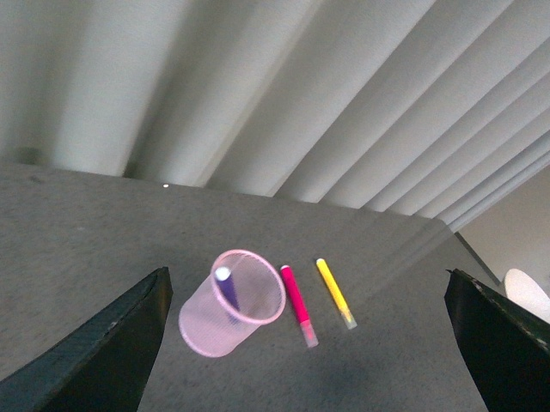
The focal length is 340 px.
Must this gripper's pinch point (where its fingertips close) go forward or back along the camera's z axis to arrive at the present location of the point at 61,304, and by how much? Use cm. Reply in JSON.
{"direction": "forward", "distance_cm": 23.6}

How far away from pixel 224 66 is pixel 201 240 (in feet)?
0.810

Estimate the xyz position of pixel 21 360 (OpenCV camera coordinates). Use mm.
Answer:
(-214, 128, 288)

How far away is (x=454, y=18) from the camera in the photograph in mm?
524

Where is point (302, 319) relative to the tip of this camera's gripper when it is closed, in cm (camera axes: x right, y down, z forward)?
(3.2, 14.2, 41.2)

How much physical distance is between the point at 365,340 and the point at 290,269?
0.564ft

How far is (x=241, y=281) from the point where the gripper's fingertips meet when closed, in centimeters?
32.0

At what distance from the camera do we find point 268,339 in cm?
45.7

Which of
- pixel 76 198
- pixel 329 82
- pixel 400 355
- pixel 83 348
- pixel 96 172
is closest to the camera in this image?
pixel 83 348

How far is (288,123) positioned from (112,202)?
299 millimetres

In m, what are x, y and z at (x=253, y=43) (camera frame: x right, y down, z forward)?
(-0.027, -0.211, 0.429)

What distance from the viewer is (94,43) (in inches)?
14.28

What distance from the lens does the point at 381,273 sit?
75.6cm

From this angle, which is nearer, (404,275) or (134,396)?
(134,396)

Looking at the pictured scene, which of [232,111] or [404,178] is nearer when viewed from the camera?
[232,111]

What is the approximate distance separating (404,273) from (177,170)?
0.582 metres

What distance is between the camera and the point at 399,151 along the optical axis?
757mm

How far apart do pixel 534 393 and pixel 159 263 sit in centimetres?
42.3

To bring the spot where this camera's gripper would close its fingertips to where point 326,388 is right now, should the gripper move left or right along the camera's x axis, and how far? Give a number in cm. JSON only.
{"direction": "right", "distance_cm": 6.0}

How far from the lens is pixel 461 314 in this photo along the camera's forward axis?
0.092 m

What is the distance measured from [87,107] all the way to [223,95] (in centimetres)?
17.2

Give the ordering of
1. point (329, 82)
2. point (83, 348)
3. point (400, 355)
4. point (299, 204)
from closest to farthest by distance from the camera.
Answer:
point (83, 348) → point (329, 82) → point (400, 355) → point (299, 204)

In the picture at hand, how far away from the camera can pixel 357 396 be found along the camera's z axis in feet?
1.564

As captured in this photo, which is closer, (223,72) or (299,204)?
(223,72)

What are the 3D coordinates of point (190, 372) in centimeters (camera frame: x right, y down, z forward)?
(-9.0, 17.3, 36.5)

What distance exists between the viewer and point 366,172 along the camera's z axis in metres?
0.787

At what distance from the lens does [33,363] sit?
0.207ft
